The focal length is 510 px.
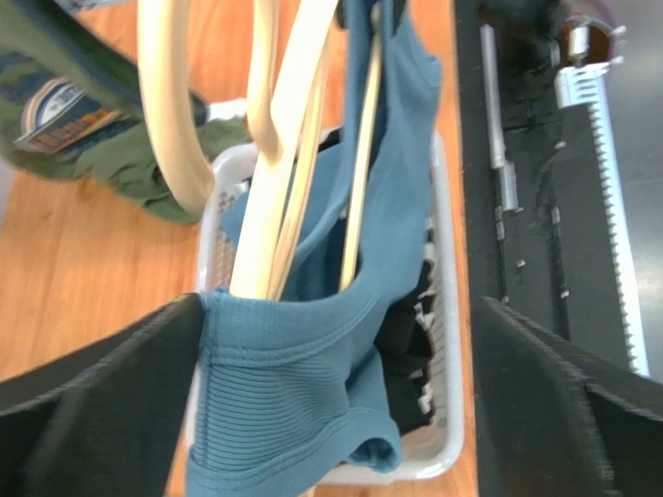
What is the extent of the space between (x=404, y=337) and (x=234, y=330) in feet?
0.990

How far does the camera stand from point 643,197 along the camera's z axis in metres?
0.537

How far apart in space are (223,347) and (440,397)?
0.350 m

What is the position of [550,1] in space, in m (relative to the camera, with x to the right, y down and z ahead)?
(0.223, -0.251, 0.508)

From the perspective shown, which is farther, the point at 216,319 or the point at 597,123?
the point at 597,123

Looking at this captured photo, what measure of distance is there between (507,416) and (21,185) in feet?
2.950

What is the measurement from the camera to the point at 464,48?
2.186ft

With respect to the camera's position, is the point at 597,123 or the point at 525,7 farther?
the point at 597,123

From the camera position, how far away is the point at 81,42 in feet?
1.457

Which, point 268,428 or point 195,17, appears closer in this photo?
point 268,428

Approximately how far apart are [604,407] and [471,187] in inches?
22.10

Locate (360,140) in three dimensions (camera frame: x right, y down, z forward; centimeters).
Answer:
(1.4, -5.3, 25.0)

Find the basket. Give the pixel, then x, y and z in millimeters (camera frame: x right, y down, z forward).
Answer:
(442, 431), at (97, 160, 439)

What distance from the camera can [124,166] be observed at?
2.244ft

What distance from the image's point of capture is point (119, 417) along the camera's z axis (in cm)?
8.4

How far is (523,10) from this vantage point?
1.672 feet

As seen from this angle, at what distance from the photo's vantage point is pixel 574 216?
1.810 ft

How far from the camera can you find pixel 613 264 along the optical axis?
0.524 meters
